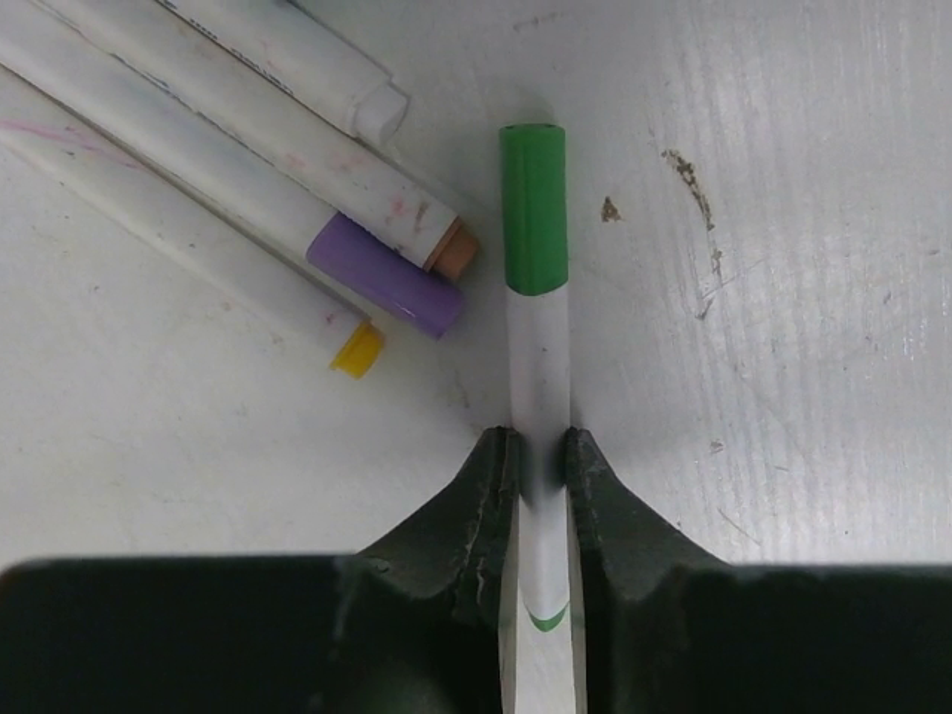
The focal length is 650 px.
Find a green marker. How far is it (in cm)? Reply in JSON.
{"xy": [533, 142], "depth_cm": 11.6}
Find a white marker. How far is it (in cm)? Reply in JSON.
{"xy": [134, 30], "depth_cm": 10.9}
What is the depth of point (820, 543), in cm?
16.3
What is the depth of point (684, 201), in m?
0.13
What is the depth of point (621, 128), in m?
0.12
